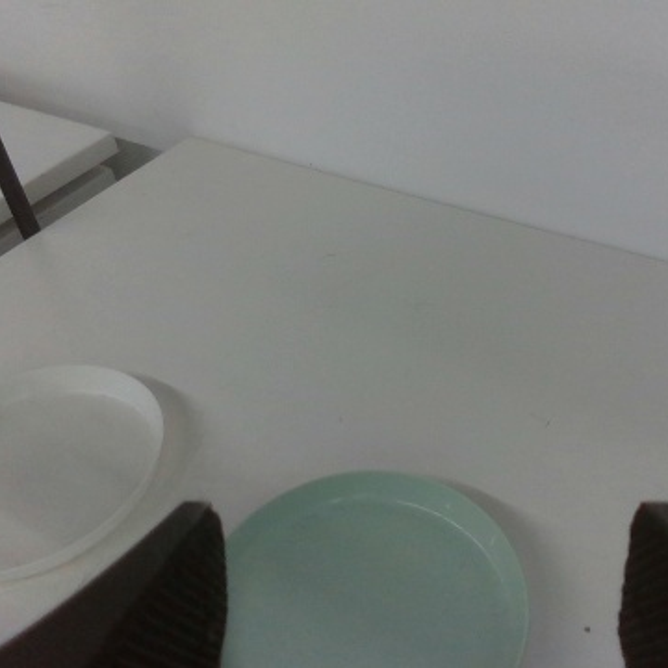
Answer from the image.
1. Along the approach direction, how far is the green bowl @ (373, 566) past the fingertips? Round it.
The green bowl @ (373, 566) is 32 cm ahead.
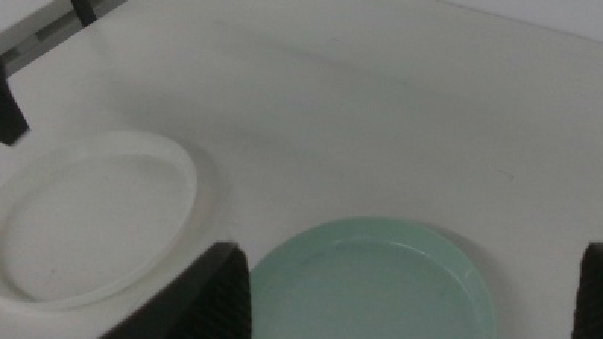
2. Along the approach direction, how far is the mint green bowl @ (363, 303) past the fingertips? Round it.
The mint green bowl @ (363, 303) is 32 cm ahead.
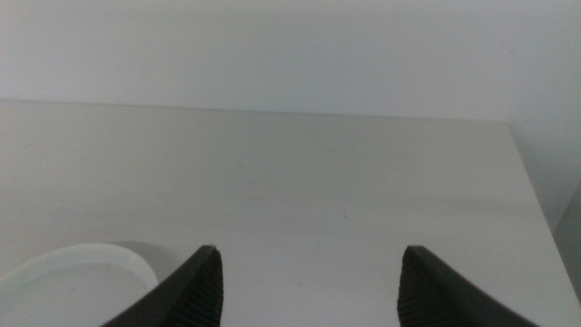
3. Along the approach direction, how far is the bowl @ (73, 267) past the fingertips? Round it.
The bowl @ (73, 267) is 27 cm ahead.
